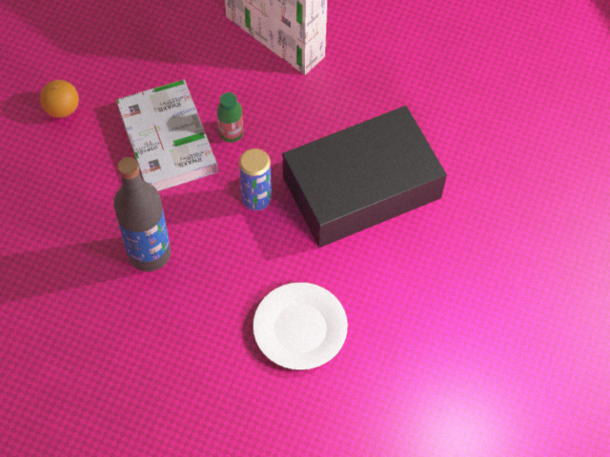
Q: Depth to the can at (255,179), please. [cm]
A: 204 cm
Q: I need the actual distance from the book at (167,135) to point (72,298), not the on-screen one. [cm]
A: 34 cm
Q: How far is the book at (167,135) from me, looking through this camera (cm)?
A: 217 cm
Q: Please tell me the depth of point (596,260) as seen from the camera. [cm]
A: 210 cm
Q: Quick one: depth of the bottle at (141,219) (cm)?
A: 192 cm
